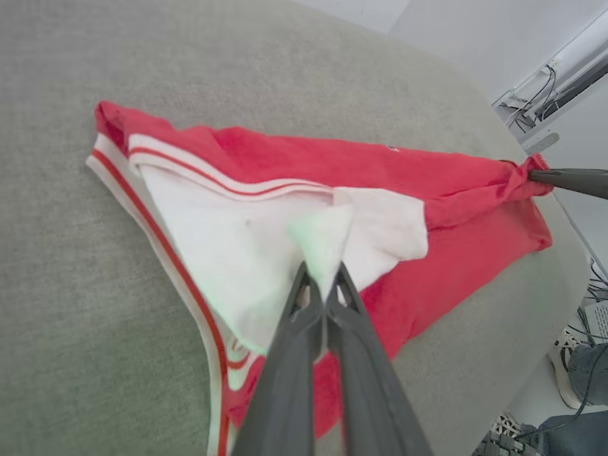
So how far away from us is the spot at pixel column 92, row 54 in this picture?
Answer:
19.4 cm.
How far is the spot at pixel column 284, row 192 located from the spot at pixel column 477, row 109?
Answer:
40.9 cm.
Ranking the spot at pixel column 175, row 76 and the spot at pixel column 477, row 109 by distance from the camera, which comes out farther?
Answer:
The spot at pixel column 477, row 109.
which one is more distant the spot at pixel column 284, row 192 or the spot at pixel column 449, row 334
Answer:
The spot at pixel column 449, row 334.
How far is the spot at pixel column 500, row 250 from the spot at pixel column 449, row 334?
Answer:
11.3 cm.
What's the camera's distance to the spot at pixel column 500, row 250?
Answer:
28.4 cm.
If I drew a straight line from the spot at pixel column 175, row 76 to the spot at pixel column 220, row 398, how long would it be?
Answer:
19.7 cm.
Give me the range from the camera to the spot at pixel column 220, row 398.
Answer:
14.3 cm.
